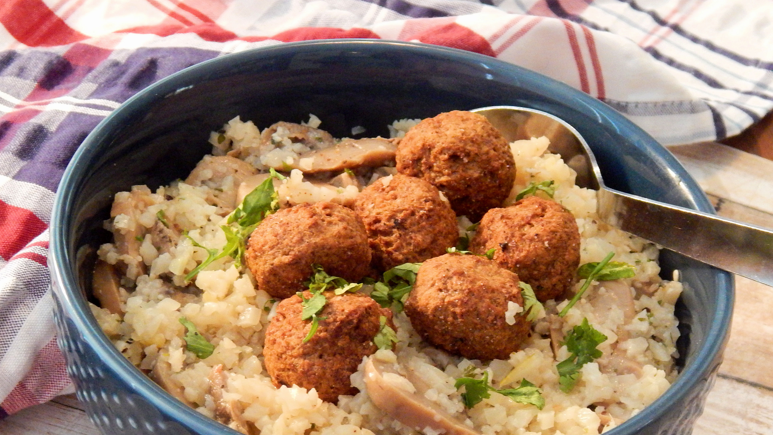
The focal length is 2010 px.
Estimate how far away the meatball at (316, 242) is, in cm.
48.7
